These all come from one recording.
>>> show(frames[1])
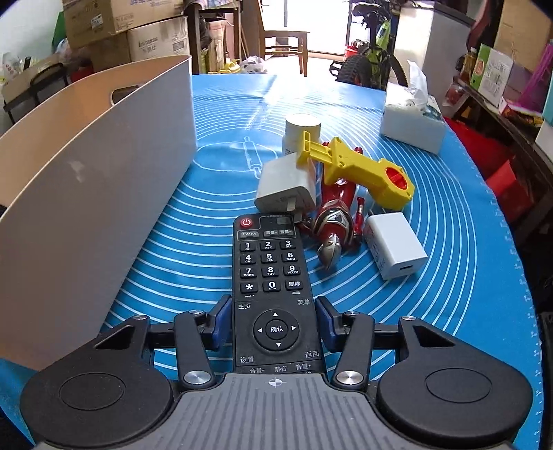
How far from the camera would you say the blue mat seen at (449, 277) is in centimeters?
Close to 18.4 cm.

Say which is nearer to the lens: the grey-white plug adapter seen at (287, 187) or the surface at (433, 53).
That's the grey-white plug adapter seen at (287, 187).

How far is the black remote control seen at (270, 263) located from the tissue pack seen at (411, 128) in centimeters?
approx 28.1 cm

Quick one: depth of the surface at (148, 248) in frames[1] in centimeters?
The surface at (148, 248) in frames[1] sits about 20.0 cm away.

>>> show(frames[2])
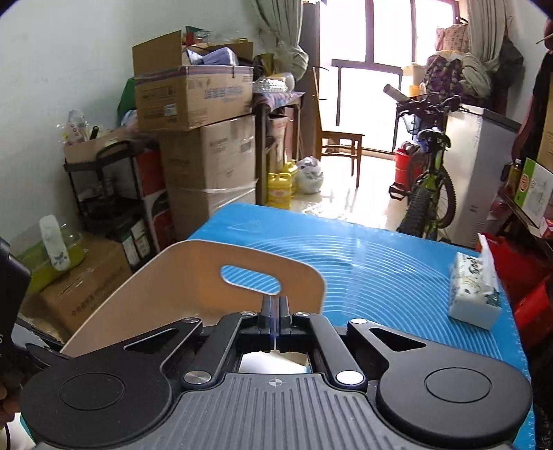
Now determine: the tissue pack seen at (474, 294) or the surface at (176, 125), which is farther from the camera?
That's the surface at (176, 125).

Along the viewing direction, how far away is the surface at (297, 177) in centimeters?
Roughly 181.3 cm from the viewpoint.

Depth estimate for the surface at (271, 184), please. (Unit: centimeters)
154.5 cm, roughly.

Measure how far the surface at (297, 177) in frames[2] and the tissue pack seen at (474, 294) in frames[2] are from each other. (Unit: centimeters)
About 160.7 cm.

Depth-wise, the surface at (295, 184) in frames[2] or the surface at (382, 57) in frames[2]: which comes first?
The surface at (295, 184) in frames[2] is nearer.

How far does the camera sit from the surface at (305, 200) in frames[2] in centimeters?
Looks like 177.0 cm.

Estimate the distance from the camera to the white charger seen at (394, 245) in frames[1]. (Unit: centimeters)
Close to 17.6 cm.

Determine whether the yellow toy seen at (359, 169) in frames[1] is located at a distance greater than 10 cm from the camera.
Yes.

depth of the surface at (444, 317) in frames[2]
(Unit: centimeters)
I'd say 34.9 cm.

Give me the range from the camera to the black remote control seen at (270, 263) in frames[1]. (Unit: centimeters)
It's about 17.2 cm away.

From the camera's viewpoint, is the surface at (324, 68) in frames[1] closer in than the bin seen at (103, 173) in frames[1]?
No.

